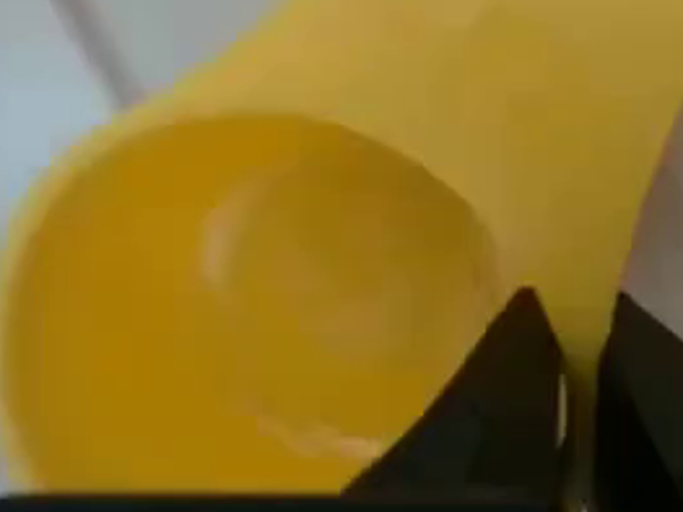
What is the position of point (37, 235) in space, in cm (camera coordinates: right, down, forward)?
(-4.0, -0.3, 12.1)

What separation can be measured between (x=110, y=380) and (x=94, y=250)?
0.02m

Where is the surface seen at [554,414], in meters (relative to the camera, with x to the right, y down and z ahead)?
(0.018, 0.013, 0.071)

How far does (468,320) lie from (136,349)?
0.166 feet

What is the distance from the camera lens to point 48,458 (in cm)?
12.8

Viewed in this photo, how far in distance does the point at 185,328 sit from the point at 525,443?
0.08 metres

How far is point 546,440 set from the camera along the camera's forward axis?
0.07 m

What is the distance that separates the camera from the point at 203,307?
138 mm

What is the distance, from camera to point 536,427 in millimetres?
68

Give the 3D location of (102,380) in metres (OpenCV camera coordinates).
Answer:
(-0.034, 0.018, 0.132)

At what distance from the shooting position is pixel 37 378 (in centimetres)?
12.7

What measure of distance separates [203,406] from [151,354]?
0.038 feet

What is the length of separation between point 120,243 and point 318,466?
4.7 cm

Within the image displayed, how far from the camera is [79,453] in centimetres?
13.0

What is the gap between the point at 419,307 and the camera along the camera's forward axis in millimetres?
131

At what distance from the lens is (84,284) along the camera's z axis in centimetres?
12.8

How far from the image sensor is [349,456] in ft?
0.46

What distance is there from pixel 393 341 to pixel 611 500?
0.06 meters
